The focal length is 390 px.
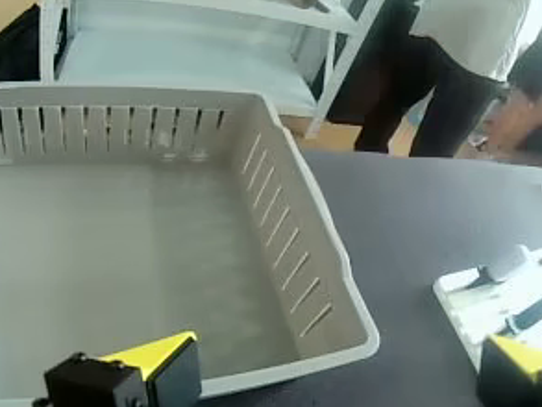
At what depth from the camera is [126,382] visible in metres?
0.067

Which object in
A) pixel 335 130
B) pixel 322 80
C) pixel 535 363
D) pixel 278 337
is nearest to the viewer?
pixel 535 363

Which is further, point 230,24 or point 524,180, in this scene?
point 230,24

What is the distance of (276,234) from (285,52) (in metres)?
1.784

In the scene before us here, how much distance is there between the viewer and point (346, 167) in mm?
430

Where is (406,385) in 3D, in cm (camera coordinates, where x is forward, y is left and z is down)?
(26.5, -10.0, 14.3)

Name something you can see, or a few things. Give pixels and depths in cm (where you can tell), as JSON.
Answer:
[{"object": "white board", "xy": [541, 289]}, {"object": "grey slatted box", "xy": [320, 246], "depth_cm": 25.4}]

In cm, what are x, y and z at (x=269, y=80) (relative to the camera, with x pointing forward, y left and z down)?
(166.4, 1.9, -54.1)

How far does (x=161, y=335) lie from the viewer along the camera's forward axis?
0.810 feet

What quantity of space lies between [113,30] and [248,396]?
1.790m

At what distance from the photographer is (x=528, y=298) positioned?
1.184 ft

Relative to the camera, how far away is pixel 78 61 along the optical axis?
1372 mm

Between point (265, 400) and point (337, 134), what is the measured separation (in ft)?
5.570

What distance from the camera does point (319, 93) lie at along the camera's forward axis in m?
1.699

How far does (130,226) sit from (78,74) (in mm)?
1314

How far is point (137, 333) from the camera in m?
0.242

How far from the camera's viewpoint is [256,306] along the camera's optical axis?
0.286 m

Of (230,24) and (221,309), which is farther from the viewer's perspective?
(230,24)
